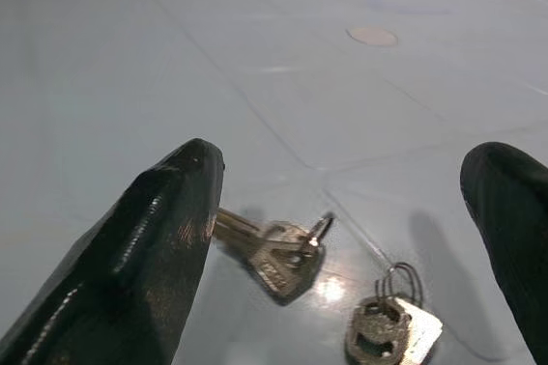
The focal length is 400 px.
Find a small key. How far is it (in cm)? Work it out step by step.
Pixel: (379, 329)
Edge pixels: (347, 334), (409, 334)
Apparent size = 409 − 347 = 62 px
True size ≈ 2.1 cm
Distance = focal length × true size / apparent size = 400 × 2.1 / 62 = 13.5 cm
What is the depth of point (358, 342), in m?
0.134
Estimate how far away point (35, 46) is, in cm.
29.0
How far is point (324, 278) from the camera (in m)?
0.154
